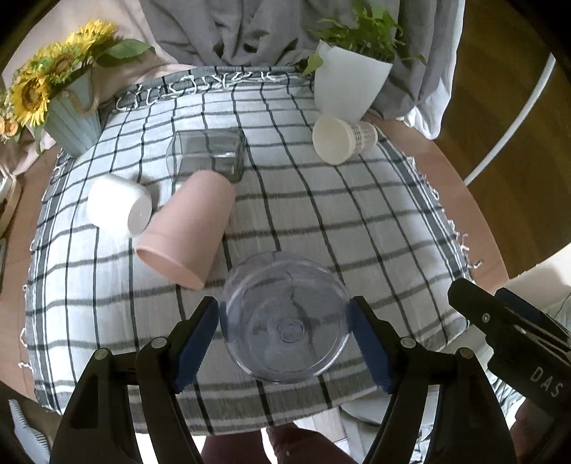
The camera sees the white cup near x=120, y=205 at a depth of 18.3 cm.
A straight line from the cloth near x=357, y=214 to the pink cup near x=186, y=228 would be 21.0 cm long.
The distance from the camera to the white plant pot near x=348, y=89 comes out to 30.9 cm.
The vector from the white cup near x=120, y=205 to the paper cup near x=341, y=141 has a length of 28.5 cm.
